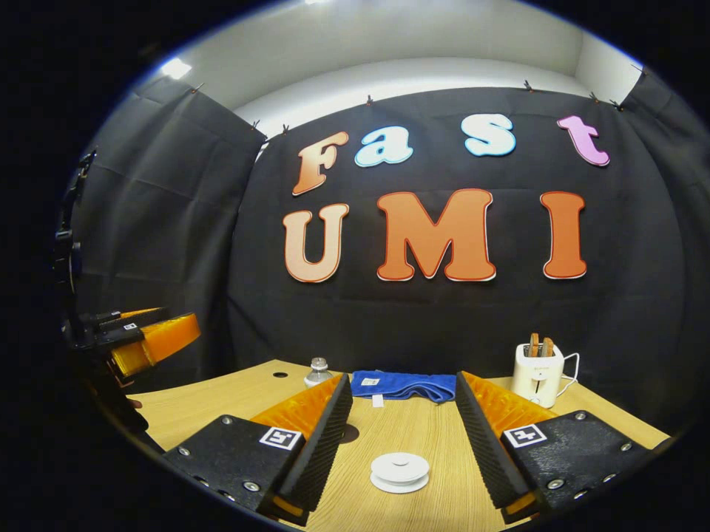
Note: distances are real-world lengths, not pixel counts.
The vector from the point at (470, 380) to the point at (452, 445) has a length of 39 cm.
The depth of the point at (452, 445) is 31 cm.
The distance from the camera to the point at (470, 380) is 11 cm.
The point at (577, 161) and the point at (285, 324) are 129 cm apart.
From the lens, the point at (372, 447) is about 34 cm away.
